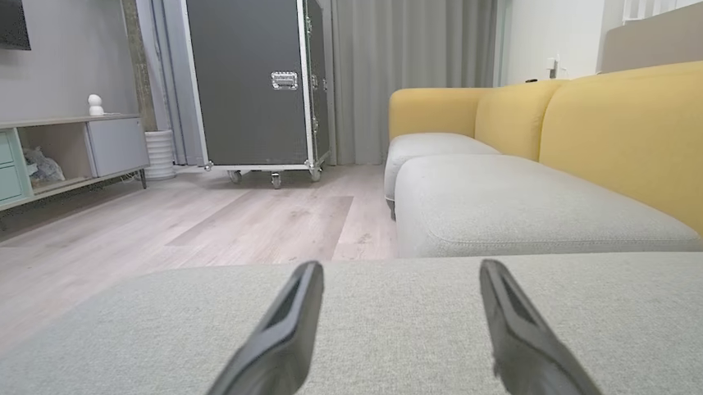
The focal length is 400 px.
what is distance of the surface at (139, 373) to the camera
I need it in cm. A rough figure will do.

Depth: 31 cm.

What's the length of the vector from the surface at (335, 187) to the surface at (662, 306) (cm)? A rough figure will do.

It comes to 252 cm.

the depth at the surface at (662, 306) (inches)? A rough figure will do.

About 13 in.

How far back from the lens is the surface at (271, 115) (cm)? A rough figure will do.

Approximately 271 cm.

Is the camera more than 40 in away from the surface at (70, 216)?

Yes.

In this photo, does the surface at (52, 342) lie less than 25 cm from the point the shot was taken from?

No.

